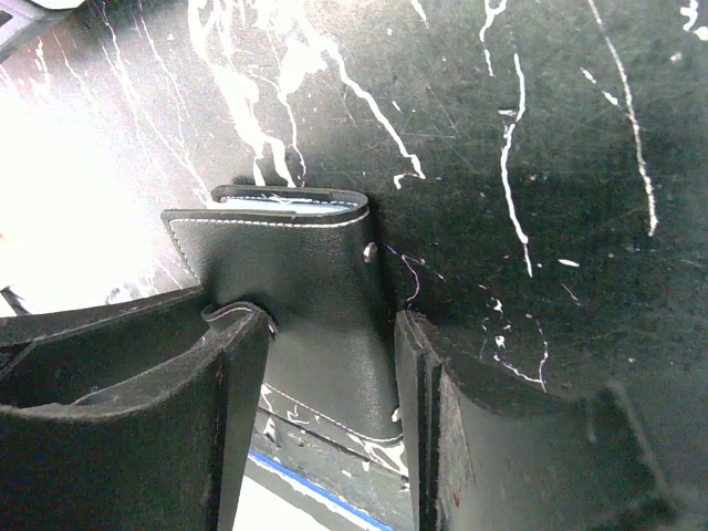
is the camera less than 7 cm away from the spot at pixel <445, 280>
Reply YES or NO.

NO.

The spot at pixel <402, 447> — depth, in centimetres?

It's 20.2 cm away.

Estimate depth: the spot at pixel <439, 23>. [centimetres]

Somewhere near 9.5 cm.

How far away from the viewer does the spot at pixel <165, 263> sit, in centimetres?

It's about 24.5 cm away.

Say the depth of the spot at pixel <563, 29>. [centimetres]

That's 8.3 cm.

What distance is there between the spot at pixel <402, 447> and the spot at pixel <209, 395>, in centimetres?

14.0 cm

